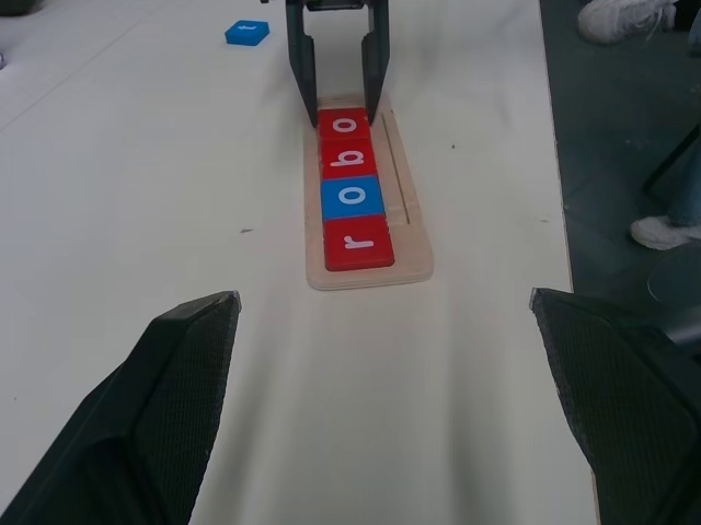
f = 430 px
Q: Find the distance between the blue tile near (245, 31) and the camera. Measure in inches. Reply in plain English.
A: The camera sees the blue tile near (245, 31) at a depth of 14.6 inches.
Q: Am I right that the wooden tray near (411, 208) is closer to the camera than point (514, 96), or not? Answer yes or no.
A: Yes.
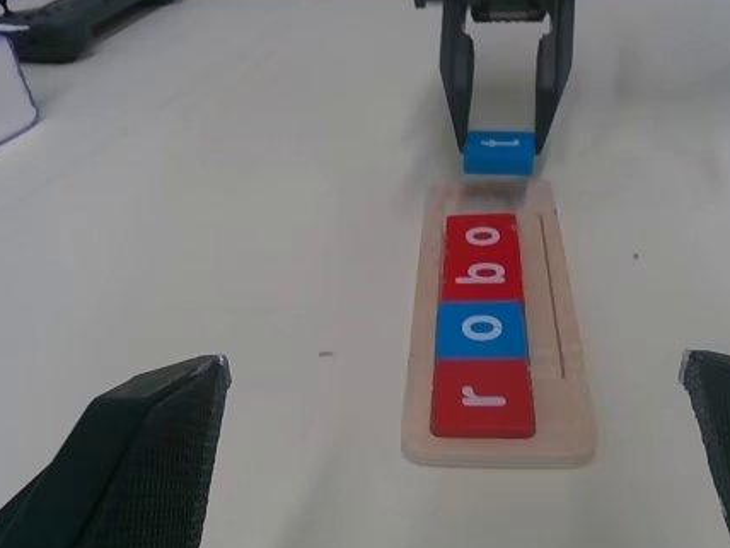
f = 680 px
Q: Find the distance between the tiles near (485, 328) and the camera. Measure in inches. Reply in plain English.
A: The camera sees the tiles near (485, 328) at a depth of 9.5 inches.
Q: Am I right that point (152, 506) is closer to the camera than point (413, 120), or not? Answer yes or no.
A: Yes.
